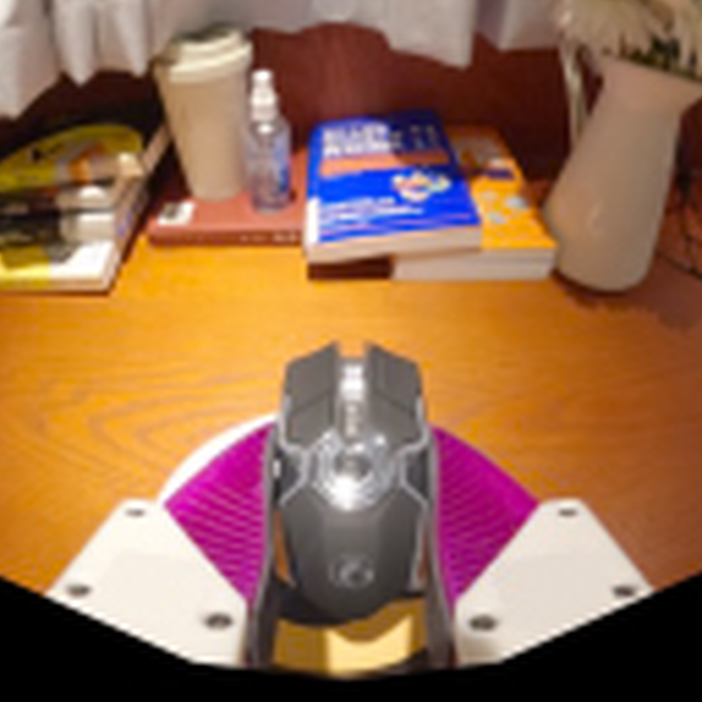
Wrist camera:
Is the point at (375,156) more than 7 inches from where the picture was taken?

Yes.

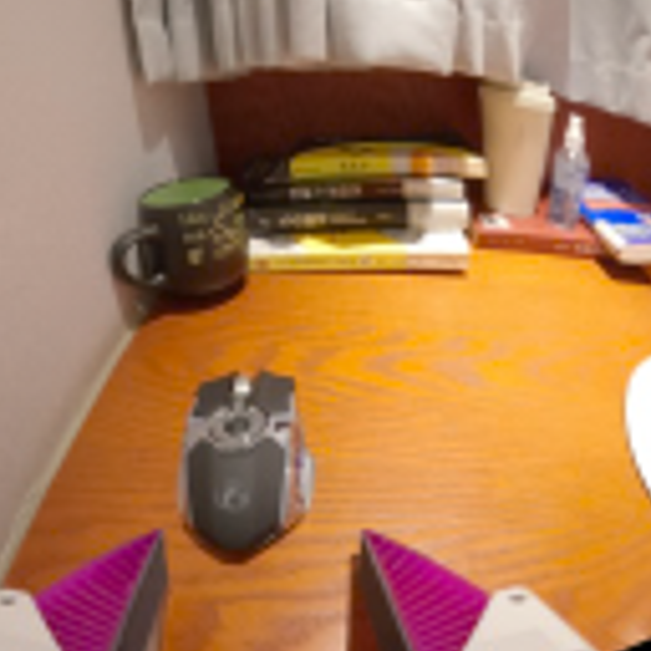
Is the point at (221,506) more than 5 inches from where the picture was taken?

Yes.

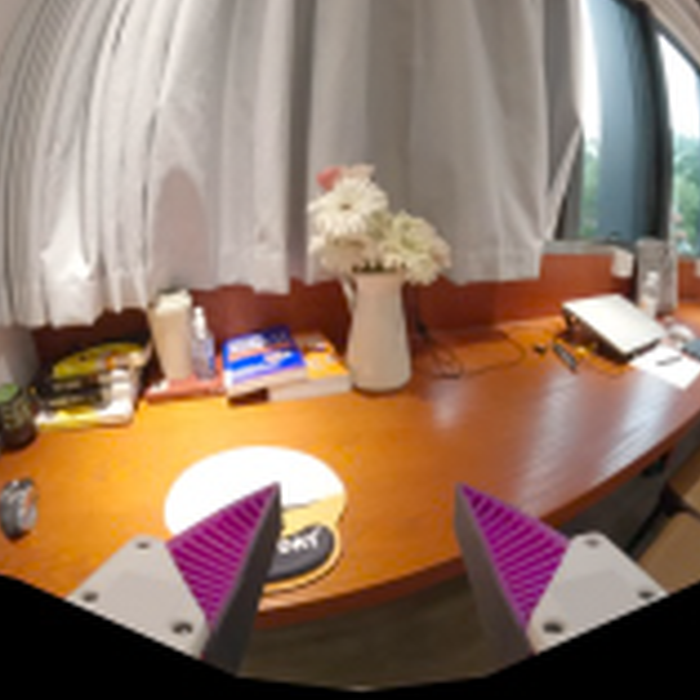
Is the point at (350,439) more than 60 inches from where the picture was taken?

No.

